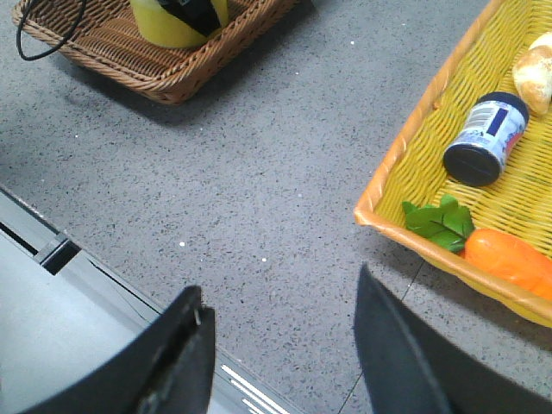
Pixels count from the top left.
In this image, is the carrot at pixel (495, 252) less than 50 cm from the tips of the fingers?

yep

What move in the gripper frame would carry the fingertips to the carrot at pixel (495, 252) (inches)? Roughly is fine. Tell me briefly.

Shift 6 in right, 3 in down and 7 in forward.

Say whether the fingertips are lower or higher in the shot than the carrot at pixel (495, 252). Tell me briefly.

In the shot, the fingertips appear lower than the carrot at pixel (495, 252).

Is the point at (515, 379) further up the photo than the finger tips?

Nope.

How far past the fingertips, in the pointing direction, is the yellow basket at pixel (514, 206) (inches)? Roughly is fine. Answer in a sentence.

The forward distance from the fingertips along the gripper's pointing direction to the yellow basket at pixel (514, 206) is 9 in.

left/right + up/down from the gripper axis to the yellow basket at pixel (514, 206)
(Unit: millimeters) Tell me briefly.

Move 198 mm right and 63 mm down.

